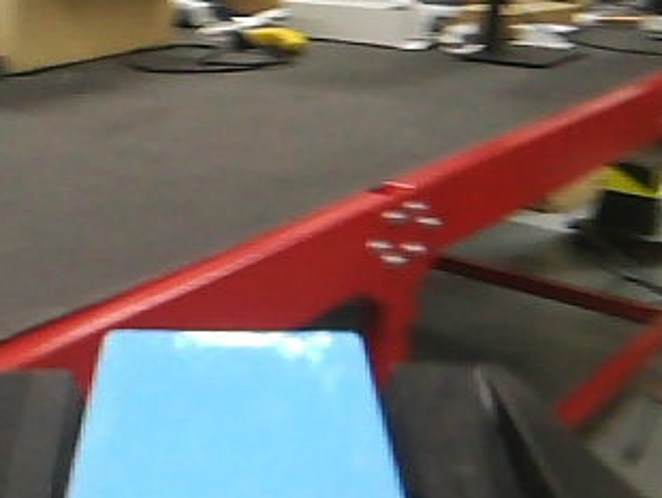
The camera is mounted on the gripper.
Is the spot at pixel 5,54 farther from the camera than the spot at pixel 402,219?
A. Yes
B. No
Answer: A
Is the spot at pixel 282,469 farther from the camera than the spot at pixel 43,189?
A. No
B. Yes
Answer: A
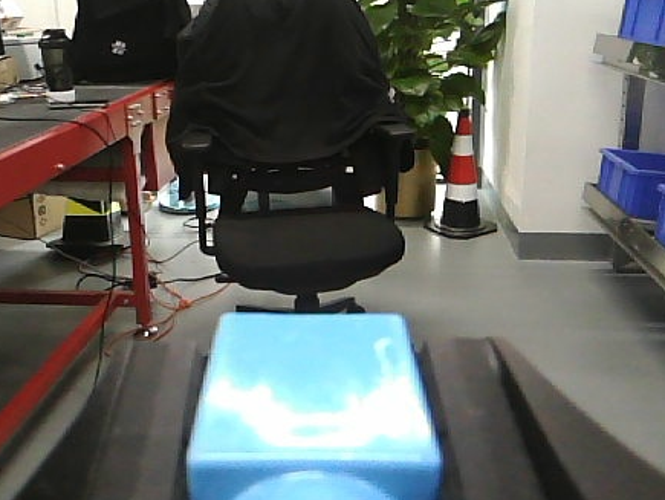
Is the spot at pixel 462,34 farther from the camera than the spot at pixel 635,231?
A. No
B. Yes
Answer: B
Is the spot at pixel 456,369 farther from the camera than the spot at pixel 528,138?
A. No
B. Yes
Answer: A
